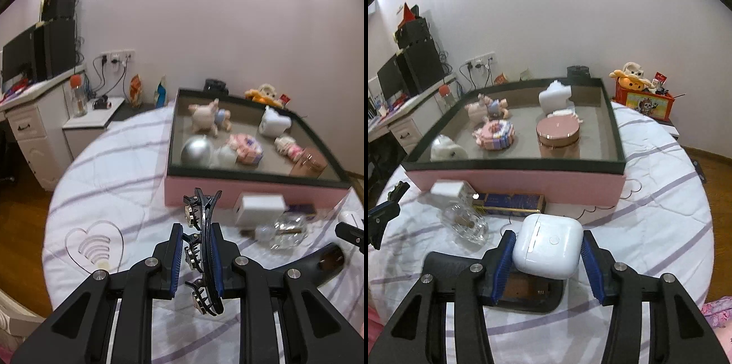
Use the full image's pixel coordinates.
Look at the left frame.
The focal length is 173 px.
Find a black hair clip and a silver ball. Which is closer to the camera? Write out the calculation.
Black hair clip: at (205, 221), depth ≈ 11.4 cm
Silver ball: at (197, 152), depth ≈ 19.5 cm
Comparison: 11.4 < 19.5
Answer: black hair clip
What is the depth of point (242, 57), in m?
0.852
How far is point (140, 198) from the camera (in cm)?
18.8
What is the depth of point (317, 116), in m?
1.129
